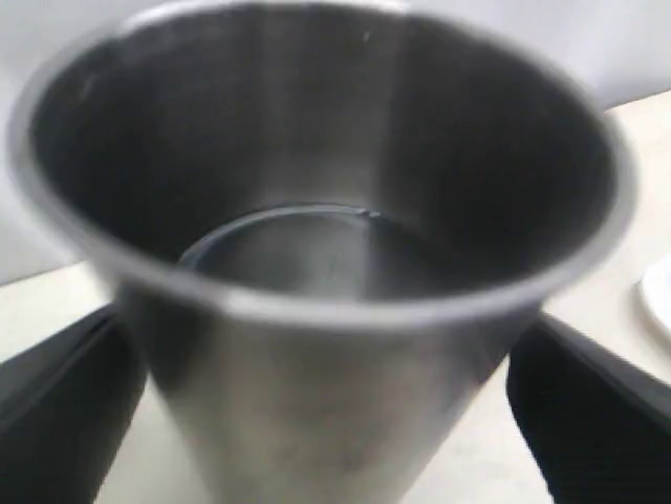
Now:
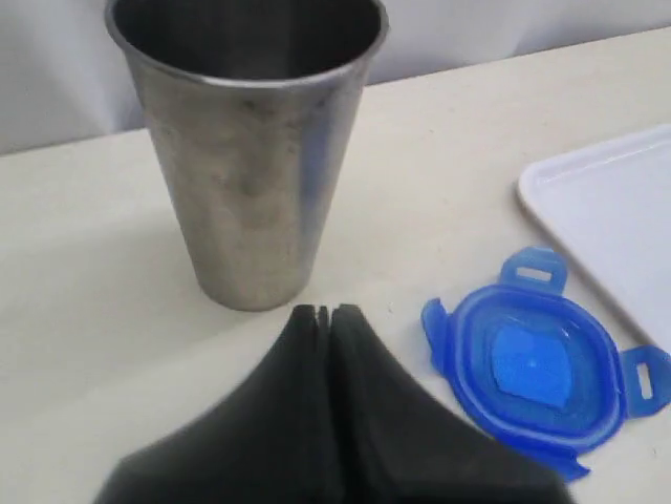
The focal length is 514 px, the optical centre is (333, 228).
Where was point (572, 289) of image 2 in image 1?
out of view
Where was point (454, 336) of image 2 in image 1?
out of view
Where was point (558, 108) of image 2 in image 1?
[647, 179]
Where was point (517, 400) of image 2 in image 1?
out of view
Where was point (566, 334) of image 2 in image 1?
out of view
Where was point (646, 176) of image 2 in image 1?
out of view
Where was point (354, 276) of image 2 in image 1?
[459, 471]
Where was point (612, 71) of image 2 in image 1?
out of view
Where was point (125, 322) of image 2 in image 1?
out of view
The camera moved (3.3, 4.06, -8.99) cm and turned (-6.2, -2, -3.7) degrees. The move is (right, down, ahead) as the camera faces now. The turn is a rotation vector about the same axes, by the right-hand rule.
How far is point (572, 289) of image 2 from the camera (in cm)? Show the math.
Match in image 1: out of view, so can't triangulate
Depth ~ 28.2 cm
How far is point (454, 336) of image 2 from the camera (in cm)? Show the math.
Match in image 1: out of view, so can't triangulate
Depth ~ 24.9 cm
